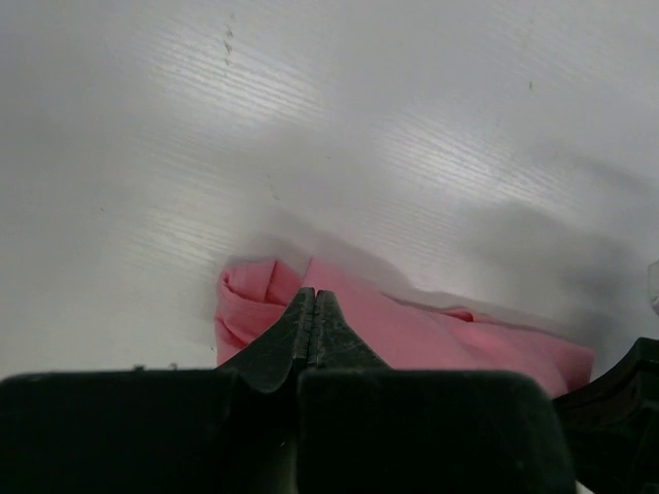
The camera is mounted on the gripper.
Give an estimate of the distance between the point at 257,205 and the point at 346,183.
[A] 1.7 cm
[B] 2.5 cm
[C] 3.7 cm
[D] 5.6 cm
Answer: [D] 5.6 cm
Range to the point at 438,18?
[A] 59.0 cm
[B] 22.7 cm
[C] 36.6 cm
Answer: [B] 22.7 cm
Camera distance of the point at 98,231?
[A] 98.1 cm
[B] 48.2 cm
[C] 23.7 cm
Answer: [C] 23.7 cm
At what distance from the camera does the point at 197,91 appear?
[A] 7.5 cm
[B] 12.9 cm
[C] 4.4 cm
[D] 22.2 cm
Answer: [D] 22.2 cm
